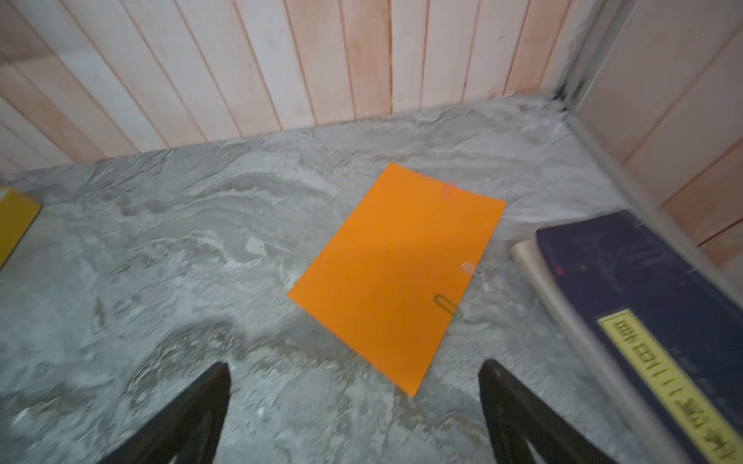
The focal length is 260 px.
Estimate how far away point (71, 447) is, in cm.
22.7
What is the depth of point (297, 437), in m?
0.210
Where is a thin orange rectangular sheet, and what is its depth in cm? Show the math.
Location: (419, 227)
Endpoints: (350, 346), (431, 178)
Size in pixels = sqrt((431 - 350)^2 + (346 - 178)^2) = 187 px
True size ≈ 22.4 cm
Distance from the camera = focal length * true size / size in pixels = 260 * 22.4 / 187 = 31.1 cm
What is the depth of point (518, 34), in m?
0.375
